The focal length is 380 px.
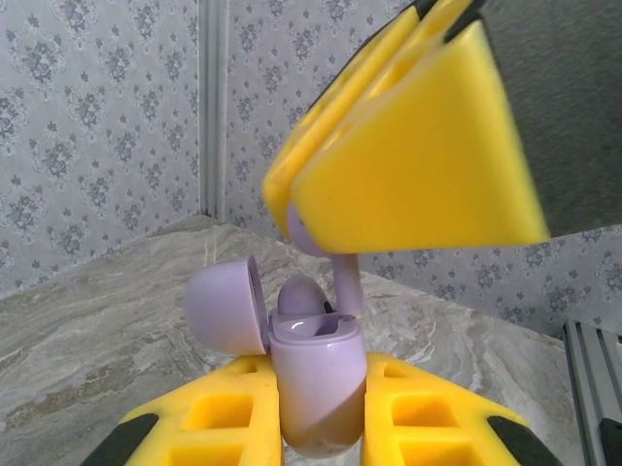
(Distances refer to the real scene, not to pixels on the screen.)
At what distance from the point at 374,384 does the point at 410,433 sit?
0.60 inches

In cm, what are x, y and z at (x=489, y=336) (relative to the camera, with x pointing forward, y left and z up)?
(56.0, -25.6, -15.2)

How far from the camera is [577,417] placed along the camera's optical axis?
447 millimetres

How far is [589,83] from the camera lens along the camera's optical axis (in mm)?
58

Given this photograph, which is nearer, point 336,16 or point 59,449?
point 59,449

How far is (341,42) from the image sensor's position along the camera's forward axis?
640mm

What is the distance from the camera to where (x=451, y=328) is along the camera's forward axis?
56.6 centimetres

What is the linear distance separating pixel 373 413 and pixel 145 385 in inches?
16.53

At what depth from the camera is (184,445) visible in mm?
55

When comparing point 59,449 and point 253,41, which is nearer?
point 59,449

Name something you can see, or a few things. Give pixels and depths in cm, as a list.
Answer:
- open lilac charging case [316, 381]: 7.2 cm
- lilac earbud [347, 282]: 8.6 cm

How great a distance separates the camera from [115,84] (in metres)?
0.59

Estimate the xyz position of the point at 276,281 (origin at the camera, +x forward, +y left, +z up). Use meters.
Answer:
(0.619, 0.064, -0.077)

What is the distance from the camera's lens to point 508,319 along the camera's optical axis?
2.195ft

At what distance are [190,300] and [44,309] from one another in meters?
0.54

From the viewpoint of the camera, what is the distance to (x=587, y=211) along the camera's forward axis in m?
0.06

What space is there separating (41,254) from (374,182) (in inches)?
25.72

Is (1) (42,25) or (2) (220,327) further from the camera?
(1) (42,25)
